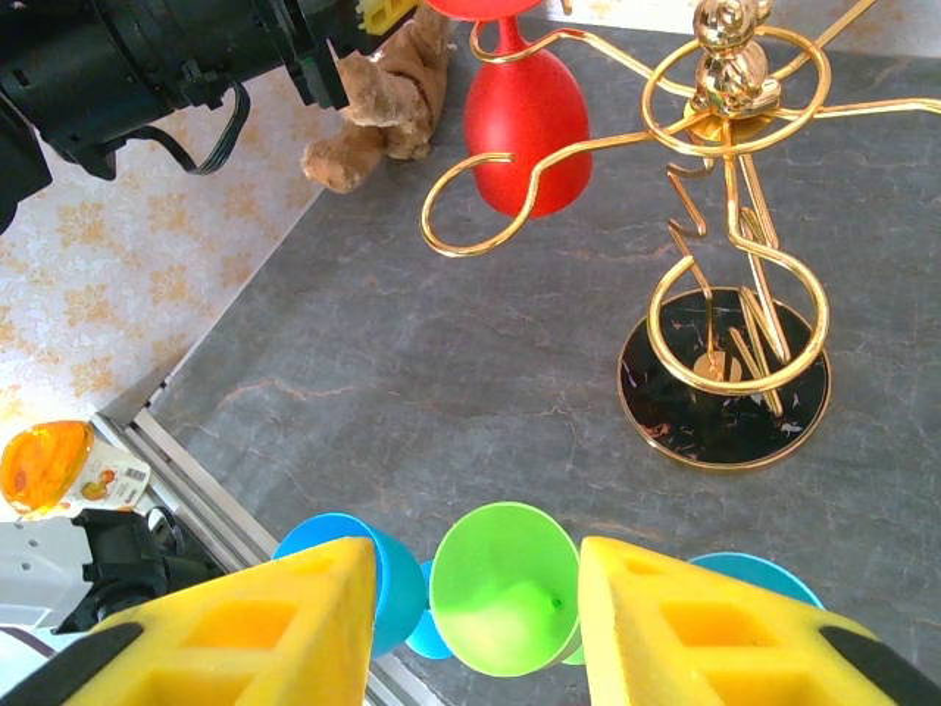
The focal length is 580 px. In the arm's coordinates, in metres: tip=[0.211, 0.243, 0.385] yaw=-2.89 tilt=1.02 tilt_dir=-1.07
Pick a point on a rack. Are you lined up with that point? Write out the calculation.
Rack: at (731, 52)
Where the gripper would land if it went straight down: (672, 649)
Gap right in the image ≈ 0.074 m
Gap up in the image ≈ 0.173 m
Image right, in the arm's axes = (cos(yaw), sin(yaw)) = (cos(-2.89), sin(-2.89)) = (-0.969, -0.249)
Image up, in the arm's axes = (-sin(yaw), cos(yaw)) = (0.249, -0.969)
Move = gap right × image right + gap up × image up = 0.074 × (-0.969, -0.249) + 0.173 × (0.249, -0.969) = (-0.029, -0.186) m
New position = tip + move = (0.211, 0.243) + (-0.029, -0.186) = (0.182, 0.057) m
Length of the move = √((-0.029)² + (-0.186)²) = 0.188 m
Lined up (within 0.02 m)? 0.188 ≥ 0.02, so no
